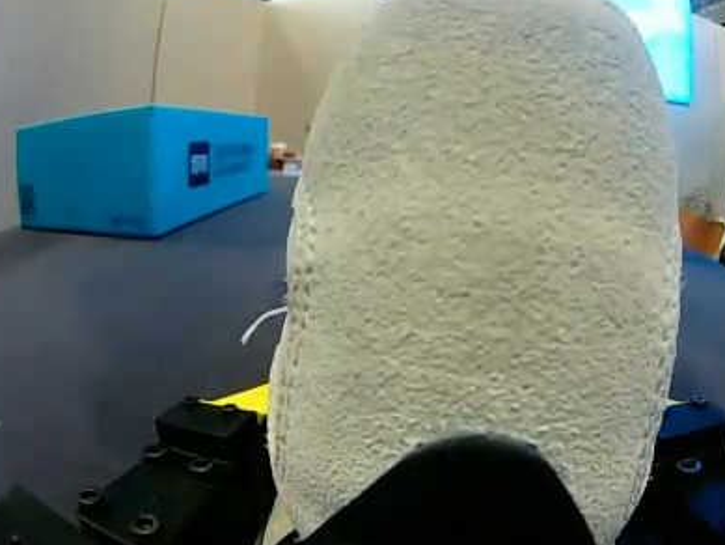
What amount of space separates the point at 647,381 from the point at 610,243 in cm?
2.3

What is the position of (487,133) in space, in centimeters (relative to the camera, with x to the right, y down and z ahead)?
(1.7, -1.9, 5.0)

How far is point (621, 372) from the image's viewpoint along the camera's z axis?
0.047 meters

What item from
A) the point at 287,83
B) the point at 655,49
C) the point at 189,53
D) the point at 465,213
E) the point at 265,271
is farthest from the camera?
the point at 287,83

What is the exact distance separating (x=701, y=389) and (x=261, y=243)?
1.248 ft

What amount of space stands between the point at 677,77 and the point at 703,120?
2.100ft

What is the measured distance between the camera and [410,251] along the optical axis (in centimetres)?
5.3

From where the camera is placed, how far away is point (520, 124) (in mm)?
49

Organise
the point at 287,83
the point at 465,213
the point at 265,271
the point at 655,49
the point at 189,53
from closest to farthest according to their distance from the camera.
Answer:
the point at 465,213, the point at 265,271, the point at 655,49, the point at 189,53, the point at 287,83

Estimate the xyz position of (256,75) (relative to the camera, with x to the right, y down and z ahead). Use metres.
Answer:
(-0.804, -1.327, 2.454)

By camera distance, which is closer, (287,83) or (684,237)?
(684,237)

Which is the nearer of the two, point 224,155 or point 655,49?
point 224,155

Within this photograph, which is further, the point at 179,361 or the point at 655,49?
the point at 655,49

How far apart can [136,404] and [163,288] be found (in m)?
0.139

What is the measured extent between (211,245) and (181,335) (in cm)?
18.7

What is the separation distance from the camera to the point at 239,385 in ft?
0.554

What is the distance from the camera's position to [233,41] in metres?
2.233

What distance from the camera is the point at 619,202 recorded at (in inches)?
1.88

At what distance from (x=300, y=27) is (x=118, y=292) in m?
2.629

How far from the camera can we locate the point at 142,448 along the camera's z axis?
122mm

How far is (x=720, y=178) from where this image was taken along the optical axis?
165.2cm

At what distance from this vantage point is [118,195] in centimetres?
38.1

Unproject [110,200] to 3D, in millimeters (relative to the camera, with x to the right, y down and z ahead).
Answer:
(-296, -71, 384)
